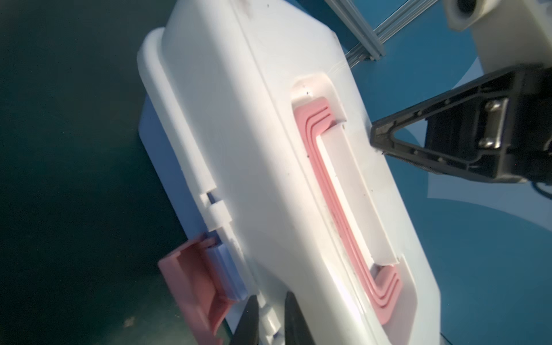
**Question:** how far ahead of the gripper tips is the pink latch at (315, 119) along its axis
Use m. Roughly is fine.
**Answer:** 0.05

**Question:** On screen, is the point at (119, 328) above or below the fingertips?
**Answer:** below

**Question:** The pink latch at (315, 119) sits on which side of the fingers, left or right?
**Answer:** right

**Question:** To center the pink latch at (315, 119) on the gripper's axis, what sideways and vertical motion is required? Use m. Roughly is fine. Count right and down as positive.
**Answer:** 0.03, -0.07

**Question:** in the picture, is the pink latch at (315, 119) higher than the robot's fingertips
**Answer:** yes

